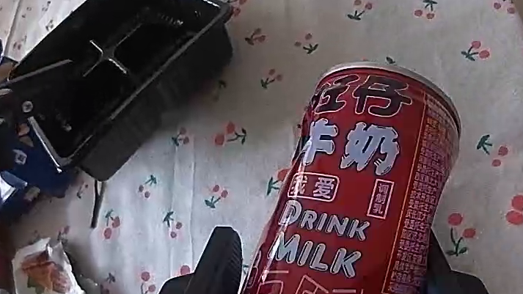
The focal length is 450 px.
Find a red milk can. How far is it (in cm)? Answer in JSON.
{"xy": [358, 231], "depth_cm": 8.9}
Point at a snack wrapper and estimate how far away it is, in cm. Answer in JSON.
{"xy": [50, 289], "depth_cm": 23.0}
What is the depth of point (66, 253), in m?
0.23
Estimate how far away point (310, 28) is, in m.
0.23
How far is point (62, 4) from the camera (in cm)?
34.5
